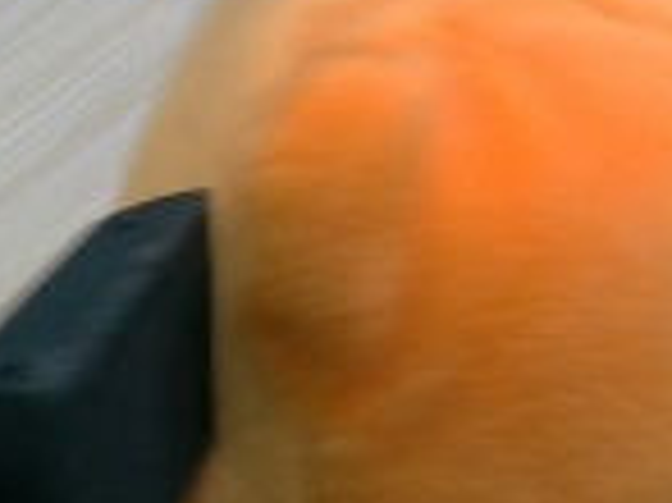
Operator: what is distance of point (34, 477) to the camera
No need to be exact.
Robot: The camera is 7 centimetres from point (34, 477).
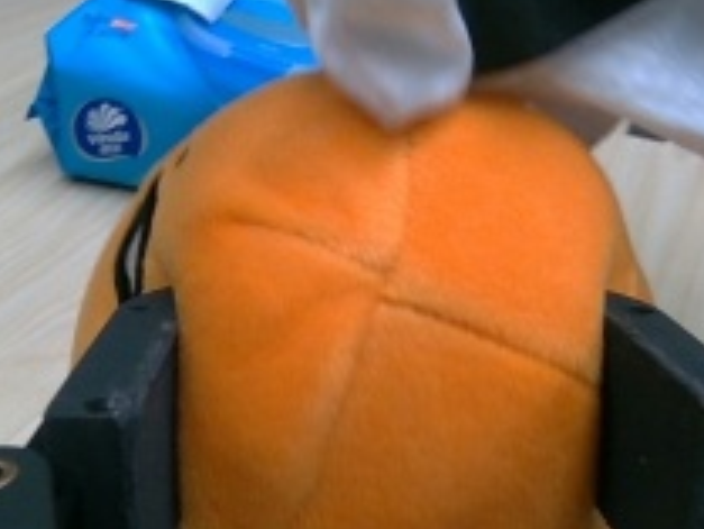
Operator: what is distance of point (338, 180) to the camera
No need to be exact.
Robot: The camera is 8 centimetres from point (338, 180).
